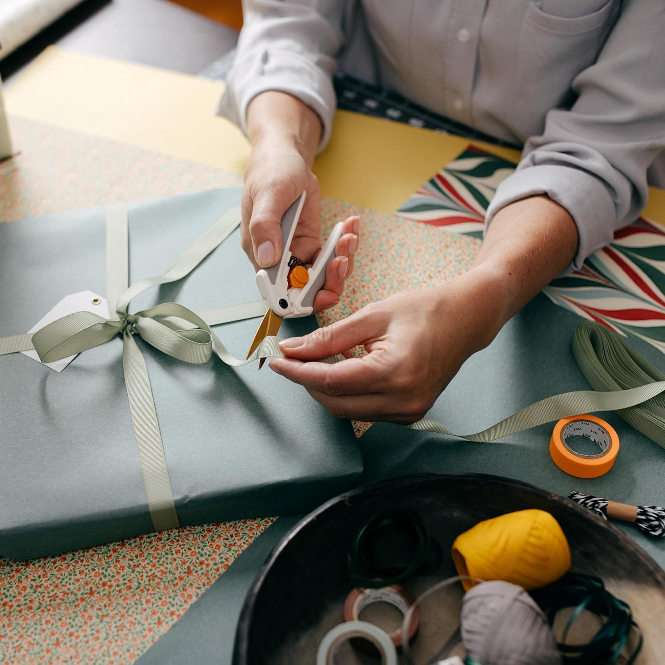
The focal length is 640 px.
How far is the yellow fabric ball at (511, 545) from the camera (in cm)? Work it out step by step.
Edges: (451, 549), (570, 549)
Real size ≈ 8.8 cm
Apparent size = 570 - 451 = 119 px
Distance = focal length * real size / apparent size = 640 * 8.8 / 119 = 47.3 cm
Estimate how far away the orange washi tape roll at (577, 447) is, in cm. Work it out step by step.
Edges: (549, 446), (619, 446)
Real size ≈ 6.9 cm
Apparent size = 619 - 549 = 70 px
Distance = focal length * real size / apparent size = 640 * 6.9 / 70 = 63.1 cm
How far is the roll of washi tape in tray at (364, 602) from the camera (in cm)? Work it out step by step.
Edges: (342, 615), (419, 615)
Real size ≈ 6.0 cm
Apparent size = 419 - 342 = 77 px
Distance = focal length * real size / apparent size = 640 * 6.0 / 77 = 49.9 cm
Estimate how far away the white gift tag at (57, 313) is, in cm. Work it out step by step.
Edges: (95, 292), (38, 362)
Real size ≈ 10.2 cm
Apparent size = sqrt((95 - 38)^2 + (362 - 292)^2) = 90 px
Distance = focal length * real size / apparent size = 640 * 10.2 / 90 = 72.5 cm
